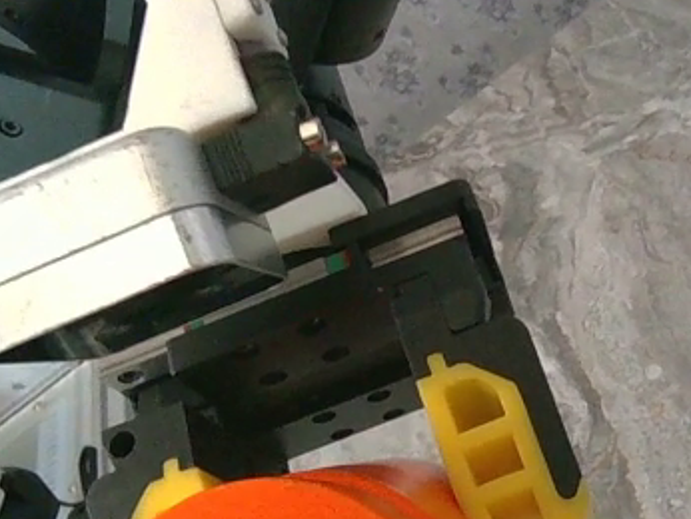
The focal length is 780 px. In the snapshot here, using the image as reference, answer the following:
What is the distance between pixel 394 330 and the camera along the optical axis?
0.182 meters

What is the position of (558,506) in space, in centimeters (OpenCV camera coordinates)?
(4.2, 4.9, 14.8)

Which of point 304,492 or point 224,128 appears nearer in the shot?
point 304,492

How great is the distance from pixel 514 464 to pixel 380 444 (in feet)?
1.269

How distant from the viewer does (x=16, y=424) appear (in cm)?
85.3

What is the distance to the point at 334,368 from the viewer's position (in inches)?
7.42

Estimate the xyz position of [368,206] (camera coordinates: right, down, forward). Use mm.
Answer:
(6, -14, 204)

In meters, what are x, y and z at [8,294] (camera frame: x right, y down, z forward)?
(-0.049, 0.005, 0.120)

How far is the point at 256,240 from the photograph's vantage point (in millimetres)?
136

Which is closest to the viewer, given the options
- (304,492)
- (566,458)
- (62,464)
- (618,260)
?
(304,492)

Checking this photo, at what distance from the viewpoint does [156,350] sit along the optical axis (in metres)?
0.185

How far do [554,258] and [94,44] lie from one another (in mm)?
393

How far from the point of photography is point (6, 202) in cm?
12.1

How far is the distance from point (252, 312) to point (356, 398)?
0.042 m

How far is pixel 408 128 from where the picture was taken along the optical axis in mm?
803

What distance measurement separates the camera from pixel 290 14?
0.201 metres

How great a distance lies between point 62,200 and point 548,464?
10.0 centimetres

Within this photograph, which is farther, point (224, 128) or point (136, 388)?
point (136, 388)

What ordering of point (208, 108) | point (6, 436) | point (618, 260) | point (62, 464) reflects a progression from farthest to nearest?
point (6, 436) → point (62, 464) → point (618, 260) → point (208, 108)

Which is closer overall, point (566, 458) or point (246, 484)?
point (246, 484)

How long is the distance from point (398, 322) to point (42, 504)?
479mm

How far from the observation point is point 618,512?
1.325 feet

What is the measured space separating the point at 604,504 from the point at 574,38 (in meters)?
0.433
